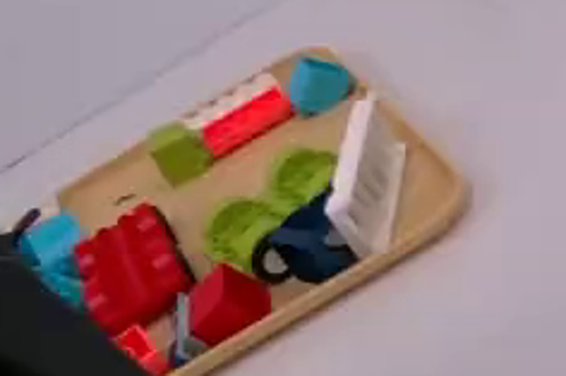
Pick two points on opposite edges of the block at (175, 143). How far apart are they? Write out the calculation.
Real size: about 4.0 cm
Edge pixels: (166, 124), (193, 178)
Apparent size = sqrt((193 - 166)^2 + (178 - 124)^2) = 60 px
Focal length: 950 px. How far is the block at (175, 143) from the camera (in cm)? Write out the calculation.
Distance = focal length * real size / apparent size = 950 * 4.0 / 60 = 63.3 cm
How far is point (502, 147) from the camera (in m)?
0.515
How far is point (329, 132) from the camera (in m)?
0.608
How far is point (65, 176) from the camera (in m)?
0.754
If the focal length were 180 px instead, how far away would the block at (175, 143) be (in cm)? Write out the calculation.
Distance = focal length * real size / apparent size = 180 * 4.0 / 60 = 12.0 cm
